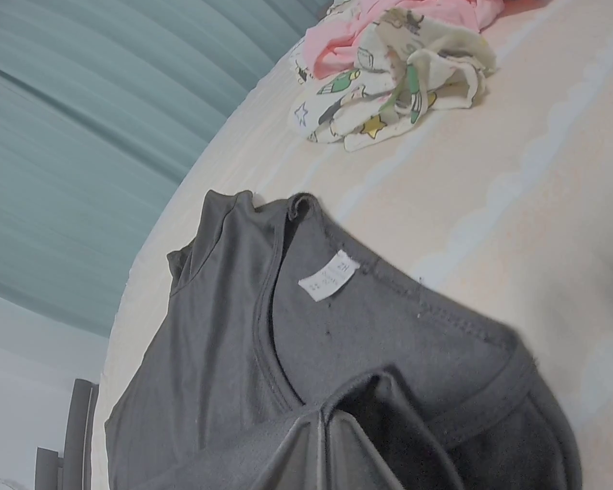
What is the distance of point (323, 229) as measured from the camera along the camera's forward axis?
0.165 meters

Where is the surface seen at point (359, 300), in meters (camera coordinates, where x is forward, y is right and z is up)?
(0.123, 0.027, -0.028)

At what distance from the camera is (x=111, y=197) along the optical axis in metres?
1.408

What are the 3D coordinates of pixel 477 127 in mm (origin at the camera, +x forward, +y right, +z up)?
(125, 99, 73)

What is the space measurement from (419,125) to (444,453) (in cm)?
18.6

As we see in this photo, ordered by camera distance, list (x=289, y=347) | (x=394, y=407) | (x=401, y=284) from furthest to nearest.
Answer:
(x=289, y=347) > (x=401, y=284) > (x=394, y=407)

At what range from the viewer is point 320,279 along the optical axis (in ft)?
0.461

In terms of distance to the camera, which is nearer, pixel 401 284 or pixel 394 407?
pixel 394 407

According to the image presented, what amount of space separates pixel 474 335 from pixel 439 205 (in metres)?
0.068

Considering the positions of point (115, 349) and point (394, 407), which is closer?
point (394, 407)

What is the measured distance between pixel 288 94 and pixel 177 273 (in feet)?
1.264

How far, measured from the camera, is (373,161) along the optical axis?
0.175 metres

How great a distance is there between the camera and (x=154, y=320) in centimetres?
38.7

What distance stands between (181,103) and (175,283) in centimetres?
136.7

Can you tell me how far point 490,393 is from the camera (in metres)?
0.060

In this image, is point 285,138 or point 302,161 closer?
point 302,161

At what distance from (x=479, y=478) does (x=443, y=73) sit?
0.647ft

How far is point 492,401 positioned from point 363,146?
183 millimetres

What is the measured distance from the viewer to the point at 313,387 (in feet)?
0.373

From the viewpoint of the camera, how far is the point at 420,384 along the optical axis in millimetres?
81

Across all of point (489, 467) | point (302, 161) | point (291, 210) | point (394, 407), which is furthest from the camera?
point (302, 161)

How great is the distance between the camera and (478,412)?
60 millimetres

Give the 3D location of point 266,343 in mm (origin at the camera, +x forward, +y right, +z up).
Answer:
(147, -25, -60)
